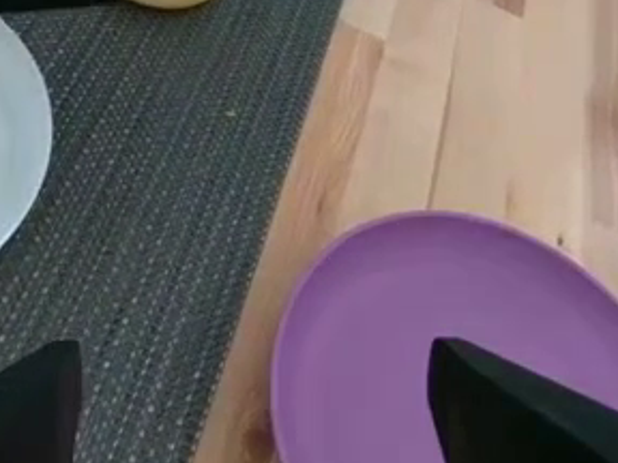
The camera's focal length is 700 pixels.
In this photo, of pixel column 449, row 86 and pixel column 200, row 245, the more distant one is pixel column 449, row 86.
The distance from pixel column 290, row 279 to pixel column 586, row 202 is 195 millimeters.
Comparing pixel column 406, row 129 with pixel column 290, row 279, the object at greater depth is pixel column 406, row 129.
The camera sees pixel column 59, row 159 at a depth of 308 millimeters.
